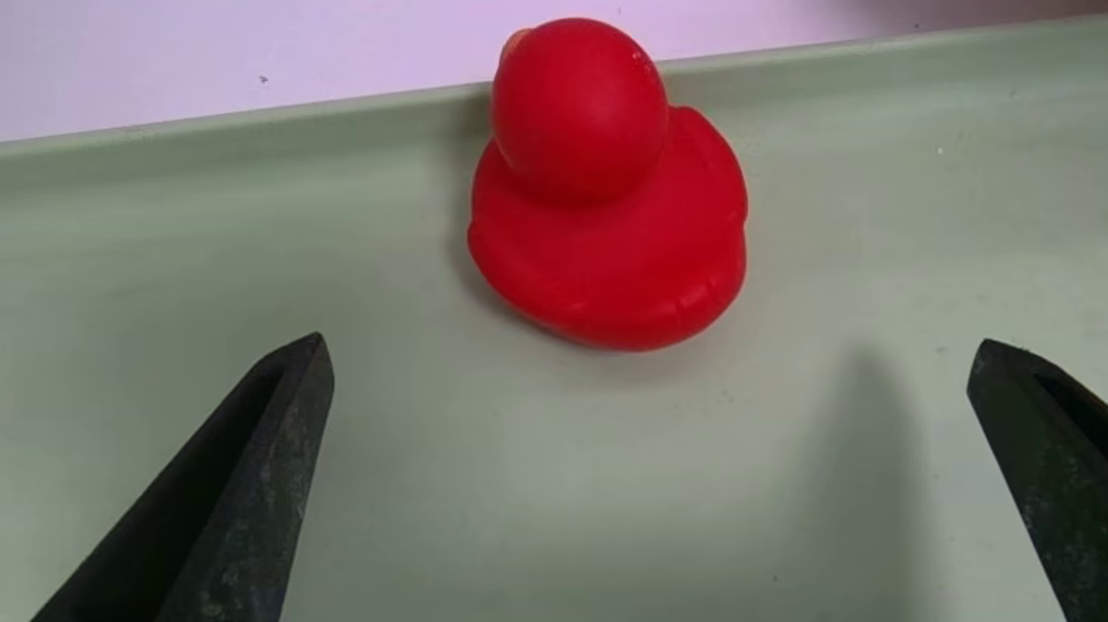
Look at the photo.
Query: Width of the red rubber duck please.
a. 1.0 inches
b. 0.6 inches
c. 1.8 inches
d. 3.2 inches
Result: c
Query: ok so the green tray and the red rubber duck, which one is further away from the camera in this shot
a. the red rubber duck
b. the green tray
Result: b
